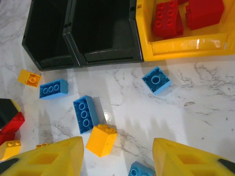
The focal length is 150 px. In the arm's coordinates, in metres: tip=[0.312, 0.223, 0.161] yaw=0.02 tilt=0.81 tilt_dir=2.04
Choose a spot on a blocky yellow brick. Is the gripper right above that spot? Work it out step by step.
Blocky yellow brick: at (102, 139)
Where the gripper would land: (158, 137)
Gap right in the picture ≈ -0.080 m
Gap up in the picture ≈ -0.003 m
Picture right, in the arm's axes = (cos(yaw), sin(yaw)) = (cos(0.02), sin(0.02)) = (1.000, 0.020)
Picture up, in the arm's axes = (-sin(yaw), cos(yaw)) = (-0.020, 1.000)
Move = gap right * picture right + gap up * picture up = -0.080 * (1.000, 0.020) + (-0.003) * (-0.020, 1.000) = (-0.080, -0.005) m
Goal = tip + move = (0.312, 0.223) + (-0.080, -0.005) = (0.232, 0.218) m
Length of the move = sqrt((-0.080)^2 + (-0.005)^2) = 0.080 m
Lined up (within 0.02 m)? 0.080 >= 0.02, so no
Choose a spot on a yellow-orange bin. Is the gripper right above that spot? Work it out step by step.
Yellow-orange bin: at (187, 45)
Where the gripper would land: (158, 137)
Gap right in the picture ≈ 0.055 m
Gap up in the picture ≈ 0.119 m
Picture right, in the arm's axes = (cos(yaw), sin(yaw)) = (cos(0.02), sin(0.02)) = (1.000, 0.020)
Picture up, in the arm's axes = (-sin(yaw), cos(yaw)) = (-0.020, 1.000)
Move = gap right * picture right + gap up * picture up = 0.055 * (1.000, 0.020) + 0.119 * (-0.020, 1.000) = (0.053, 0.120) m
Goal = tip + move = (0.312, 0.223) + (0.053, 0.120) = (0.365, 0.343) m
Length of the move = sqrt(0.053^2 + 0.120^2) = 0.131 m
Lined up (within 0.02 m)? 0.131 >= 0.02, so no
